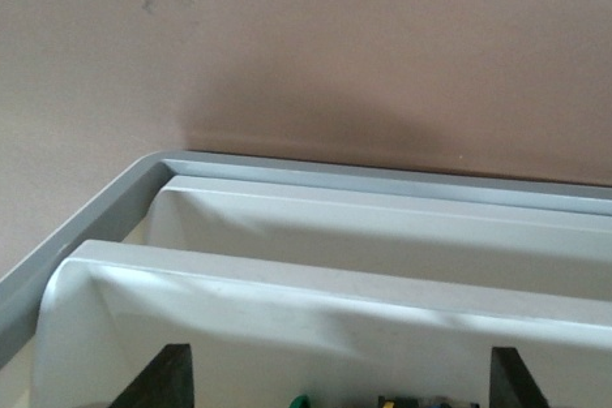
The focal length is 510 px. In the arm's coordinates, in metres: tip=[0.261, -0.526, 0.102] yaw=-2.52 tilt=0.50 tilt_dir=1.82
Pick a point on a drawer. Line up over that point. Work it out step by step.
Drawer: pixel (382, 309)
Where the gripper would land: (354, 329)
Error right in the picture ≈ 0.010 m
Error up in the picture ≈ 0.014 m
Picture right, in the arm's axes = (cos(yaw), sin(yaw)) = (cos(-2.52), sin(-2.52)) = (-0.813, -0.582)
Picture up, in the arm's axes = (-sin(yaw), cos(yaw)) = (0.582, -0.813)
Move = error right * picture right + error up * picture up = 0.010 * (-0.813, -0.582) + 0.014 * (0.582, -0.813) = (0.000, -0.017) m
Target = tip + move = (0.261, -0.526) + (0.000, -0.017) = (0.261, -0.543) m
Distance to move = sqrt(0.000^2 + (-0.017)^2) = 0.017 m
Lined up already (within 0.02 m)? 0.017 < 0.02, so yes
